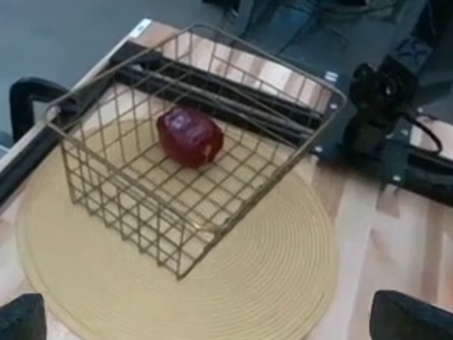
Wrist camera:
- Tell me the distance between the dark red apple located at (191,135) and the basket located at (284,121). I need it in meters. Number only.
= 0.181
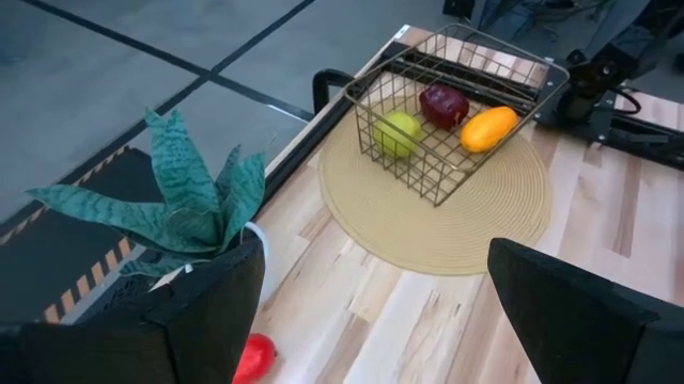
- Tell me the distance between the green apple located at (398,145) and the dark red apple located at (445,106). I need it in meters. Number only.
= 0.120
